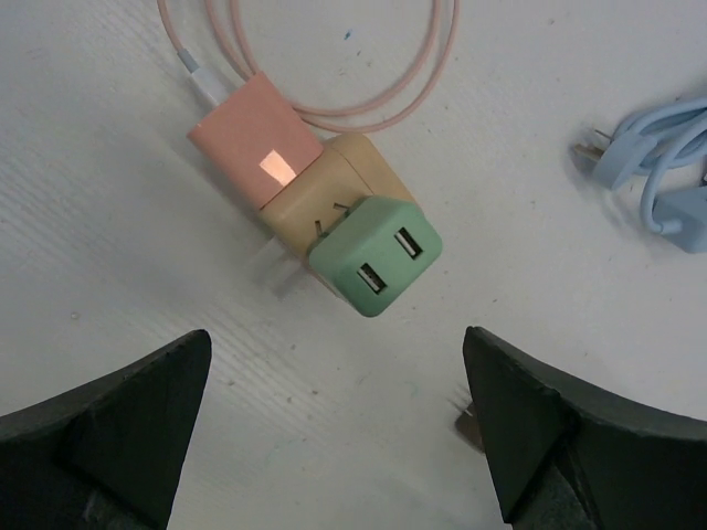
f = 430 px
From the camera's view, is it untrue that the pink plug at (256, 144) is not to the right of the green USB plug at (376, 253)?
no
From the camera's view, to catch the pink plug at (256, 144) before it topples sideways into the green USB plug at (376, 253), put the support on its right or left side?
right
